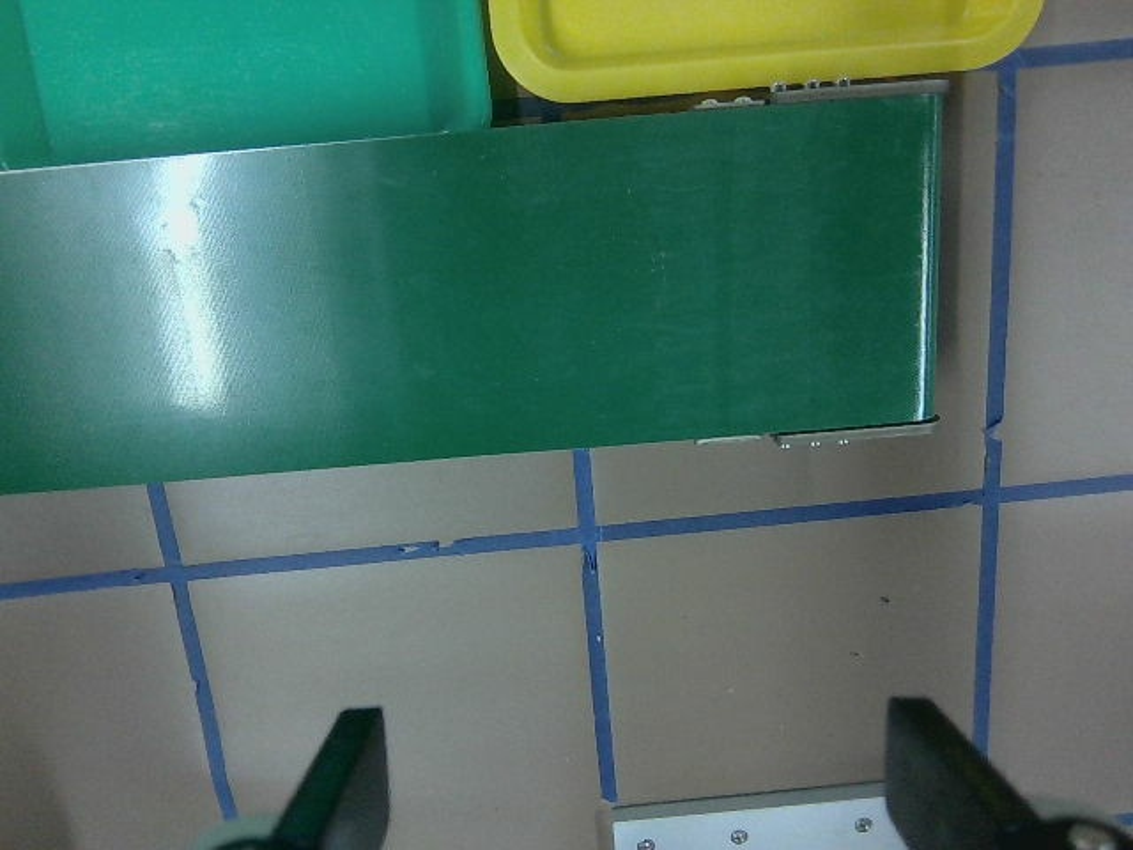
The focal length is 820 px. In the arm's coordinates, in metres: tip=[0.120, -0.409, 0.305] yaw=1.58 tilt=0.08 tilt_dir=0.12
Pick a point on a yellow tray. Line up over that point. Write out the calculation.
Yellow tray: pixel (569, 48)
Going straight down, the gripper lands at: (590, 447)
Error right in the picture ≈ -0.006 m
Error up in the picture ≈ 0.195 m
Picture right, in the arm's axes = (cos(yaw), sin(yaw)) = (cos(1.58), sin(1.58)) = (-0.009, 1.000)
Picture up, in the arm's axes = (-sin(yaw), cos(yaw)) = (-1.000, -0.009)
Move = error right × picture right + error up × picture up = -0.006 × (-0.009, 1.000) + 0.195 × (-1.000, -0.009) = (-0.195, -0.008) m
Target = tip + move = (0.120, -0.409) + (-0.195, -0.008) = (-0.075, -0.417) m
Length of the move = √((-0.195)² + (-0.008)²) = 0.195 m
Already lined up (within 0.02 m)? 0.195 ≥ 0.02, so no
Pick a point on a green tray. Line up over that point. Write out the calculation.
Green tray: pixel (103, 78)
Going straight down, the gripper lands at: (590, 447)
Error right in the picture ≈ -0.242 m
Error up in the picture ≈ 0.186 m
Picture right, in the arm's axes = (cos(yaw), sin(yaw)) = (cos(1.58), sin(1.58)) = (-0.009, 1.000)
Picture up, in the arm's axes = (-sin(yaw), cos(yaw)) = (-1.000, -0.009)
Move = error right × picture right + error up × picture up = -0.242 × (-0.009, 1.000) + 0.186 × (-1.000, -0.009) = (-0.184, -0.244) m
Target = tip + move = (0.120, -0.409) + (-0.184, -0.244) = (-0.064, -0.653) m
Length of the move = √((-0.184)² + (-0.244)²) = 0.306 m
Already lined up (within 0.02 m)? 0.306 ≥ 0.02, so no
